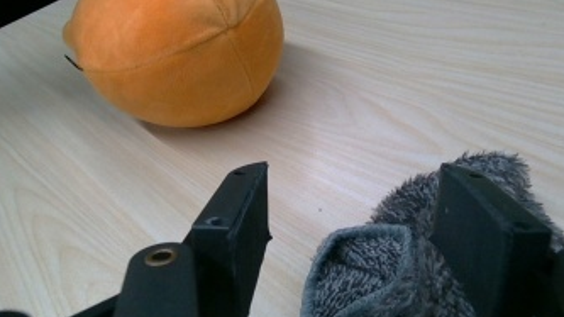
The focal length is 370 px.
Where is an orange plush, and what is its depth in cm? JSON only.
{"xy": [173, 33], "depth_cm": 19.5}
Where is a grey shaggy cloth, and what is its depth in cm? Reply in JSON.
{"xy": [387, 314], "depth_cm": 13.5}
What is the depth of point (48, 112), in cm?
31.4
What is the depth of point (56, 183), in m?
0.247
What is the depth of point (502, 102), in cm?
22.0
